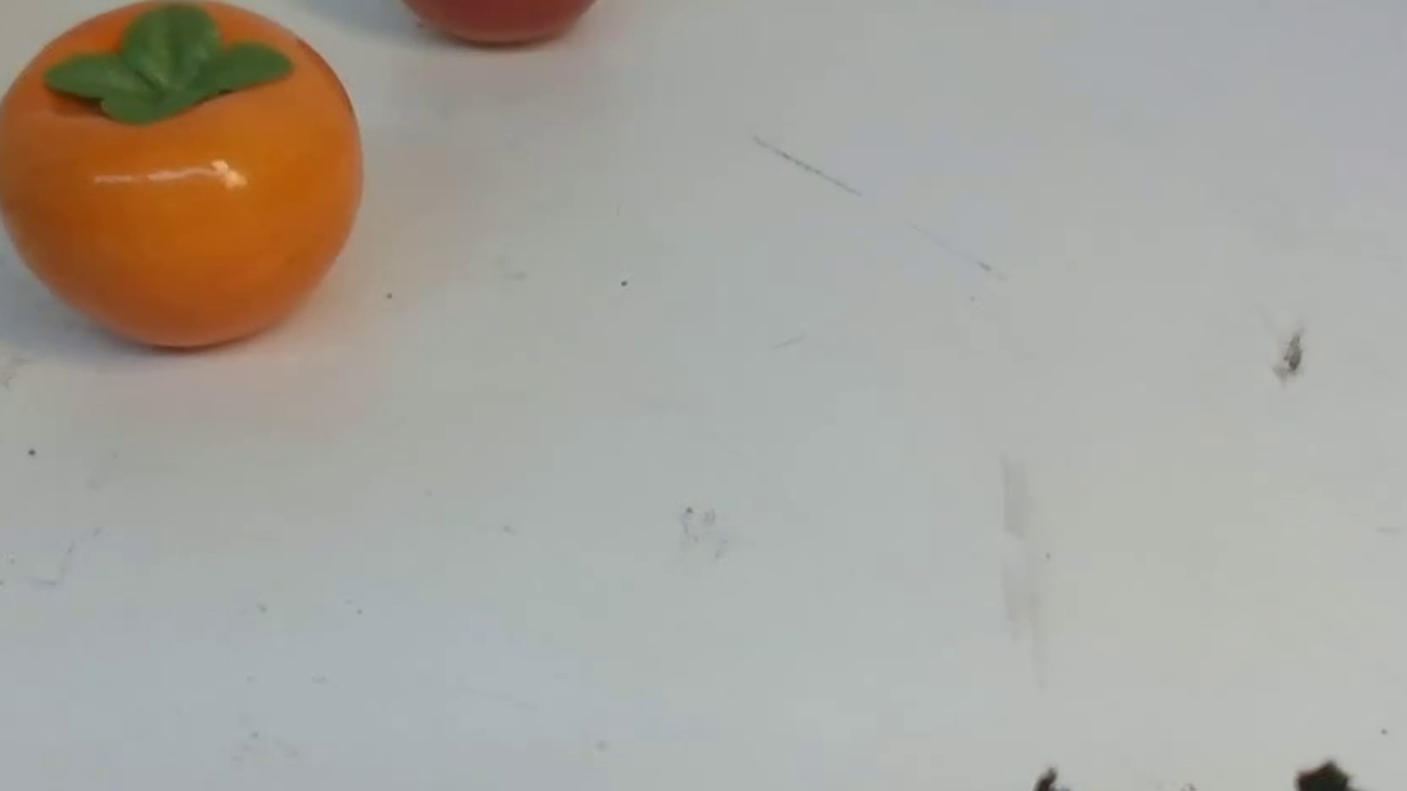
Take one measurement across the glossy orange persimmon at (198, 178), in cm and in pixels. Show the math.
Physical span ≈ 8.0 cm
Endpoints: (22, 73), (334, 260)
Span in pixels = √((334 - 22)² + (260 - 73)²) = 364 px
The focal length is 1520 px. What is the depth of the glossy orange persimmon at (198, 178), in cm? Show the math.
Depth = focal length · physical span / span in pixels = 1520 · 8.0 / 364 = 33.4 cm
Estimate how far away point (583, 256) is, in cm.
39.3
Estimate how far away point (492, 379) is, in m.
0.35
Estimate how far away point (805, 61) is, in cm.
47.3
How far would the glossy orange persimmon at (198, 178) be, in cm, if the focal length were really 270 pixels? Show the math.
Depth = focal length · physical span / span in pixels = 270 · 8.0 / 364 = 5.9 cm
